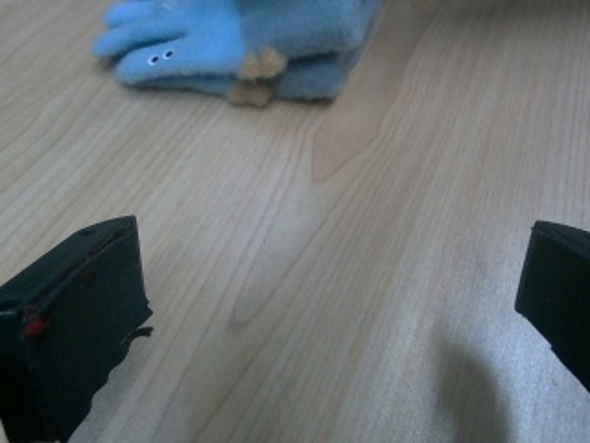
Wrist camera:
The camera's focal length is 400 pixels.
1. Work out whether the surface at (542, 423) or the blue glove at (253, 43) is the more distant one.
blue glove at (253, 43)
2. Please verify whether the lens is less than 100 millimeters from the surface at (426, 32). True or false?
false
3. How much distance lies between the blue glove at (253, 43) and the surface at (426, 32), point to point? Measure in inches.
3.6
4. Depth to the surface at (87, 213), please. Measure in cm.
14.3
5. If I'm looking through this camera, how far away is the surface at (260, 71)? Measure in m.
0.156
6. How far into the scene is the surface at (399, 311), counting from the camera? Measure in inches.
4.6
